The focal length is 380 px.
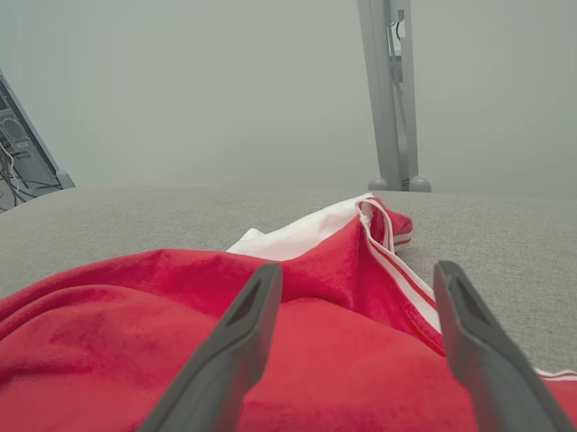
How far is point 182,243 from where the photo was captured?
1.241ft

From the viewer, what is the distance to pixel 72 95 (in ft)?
3.086

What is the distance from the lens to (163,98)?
81.4 centimetres

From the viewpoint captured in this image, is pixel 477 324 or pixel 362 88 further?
pixel 362 88

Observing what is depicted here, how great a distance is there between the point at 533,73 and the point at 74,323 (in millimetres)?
564

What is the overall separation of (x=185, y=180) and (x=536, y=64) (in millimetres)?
718

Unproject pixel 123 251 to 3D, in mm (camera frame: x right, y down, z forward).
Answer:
(-160, 36, 398)

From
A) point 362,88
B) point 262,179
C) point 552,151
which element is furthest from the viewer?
point 262,179

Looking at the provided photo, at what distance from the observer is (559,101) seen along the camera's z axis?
462 millimetres

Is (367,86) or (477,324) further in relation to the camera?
(367,86)

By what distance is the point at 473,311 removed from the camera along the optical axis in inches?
3.25

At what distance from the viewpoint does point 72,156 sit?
106.9 cm

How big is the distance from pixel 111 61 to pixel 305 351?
2.738ft

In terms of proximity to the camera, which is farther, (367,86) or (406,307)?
(367,86)

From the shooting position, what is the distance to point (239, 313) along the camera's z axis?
90 millimetres

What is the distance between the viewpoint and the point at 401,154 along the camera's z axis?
0.624m

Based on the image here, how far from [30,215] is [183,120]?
33.9 centimetres

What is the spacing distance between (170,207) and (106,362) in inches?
11.49

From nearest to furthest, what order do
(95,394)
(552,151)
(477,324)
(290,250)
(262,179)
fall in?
(477,324), (95,394), (290,250), (552,151), (262,179)

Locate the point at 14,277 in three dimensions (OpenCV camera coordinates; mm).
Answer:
(-270, 62, 414)

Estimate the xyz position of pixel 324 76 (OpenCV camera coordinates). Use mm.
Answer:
(59, -225, 620)

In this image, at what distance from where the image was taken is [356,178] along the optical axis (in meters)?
0.684

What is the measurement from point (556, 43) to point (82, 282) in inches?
22.26
